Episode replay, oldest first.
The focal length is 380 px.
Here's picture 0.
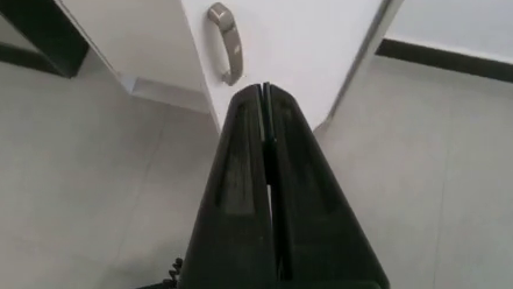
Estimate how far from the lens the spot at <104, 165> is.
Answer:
around 1.088 m
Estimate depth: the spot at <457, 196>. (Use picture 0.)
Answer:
around 1.061 m
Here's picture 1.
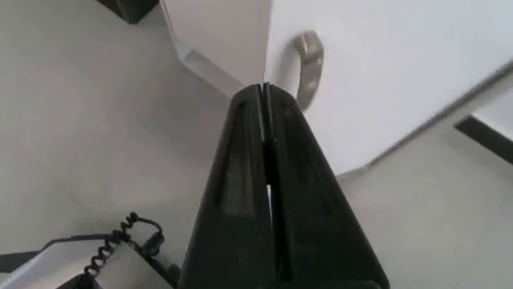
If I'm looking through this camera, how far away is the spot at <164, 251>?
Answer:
around 0.983 m
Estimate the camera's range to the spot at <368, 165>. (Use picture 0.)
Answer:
around 1.082 m
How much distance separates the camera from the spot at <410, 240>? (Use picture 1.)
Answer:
around 1.000 m
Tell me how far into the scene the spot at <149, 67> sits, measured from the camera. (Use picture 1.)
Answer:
around 1.072 m
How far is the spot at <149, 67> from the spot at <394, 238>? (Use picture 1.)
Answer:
around 0.800 m
